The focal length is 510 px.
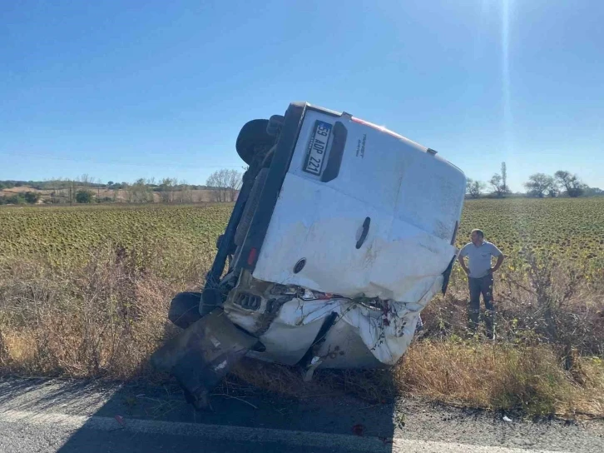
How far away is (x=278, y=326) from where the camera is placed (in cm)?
367

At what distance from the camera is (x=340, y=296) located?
3.78 m

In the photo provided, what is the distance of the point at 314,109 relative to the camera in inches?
152

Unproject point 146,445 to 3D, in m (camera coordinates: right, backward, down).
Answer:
(-0.99, -3.27, 1.40)

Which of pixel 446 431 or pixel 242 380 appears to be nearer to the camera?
pixel 446 431

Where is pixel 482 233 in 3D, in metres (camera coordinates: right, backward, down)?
(2.71, -7.70, 0.11)

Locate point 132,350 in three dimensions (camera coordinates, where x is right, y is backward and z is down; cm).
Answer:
(-150, -454, 110)

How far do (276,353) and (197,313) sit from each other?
0.98 metres

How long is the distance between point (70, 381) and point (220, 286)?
152cm

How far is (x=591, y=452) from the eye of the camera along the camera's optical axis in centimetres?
309

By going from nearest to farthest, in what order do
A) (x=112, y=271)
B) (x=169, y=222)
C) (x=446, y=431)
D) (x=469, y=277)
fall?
1. (x=446, y=431)
2. (x=112, y=271)
3. (x=469, y=277)
4. (x=169, y=222)

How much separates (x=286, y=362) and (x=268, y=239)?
1.15m

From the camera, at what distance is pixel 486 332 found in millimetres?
5512

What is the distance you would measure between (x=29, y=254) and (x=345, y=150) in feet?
32.3

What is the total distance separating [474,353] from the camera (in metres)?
4.65

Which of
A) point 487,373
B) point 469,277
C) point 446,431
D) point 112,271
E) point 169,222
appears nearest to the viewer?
point 446,431

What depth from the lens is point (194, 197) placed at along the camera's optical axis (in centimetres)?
6556

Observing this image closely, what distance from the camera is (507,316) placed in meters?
6.02

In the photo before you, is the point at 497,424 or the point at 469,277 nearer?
the point at 497,424

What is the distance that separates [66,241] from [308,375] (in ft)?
51.9

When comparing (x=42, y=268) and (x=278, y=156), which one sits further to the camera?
(x=42, y=268)

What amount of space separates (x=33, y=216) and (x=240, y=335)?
38.4 metres

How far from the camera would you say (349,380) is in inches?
164
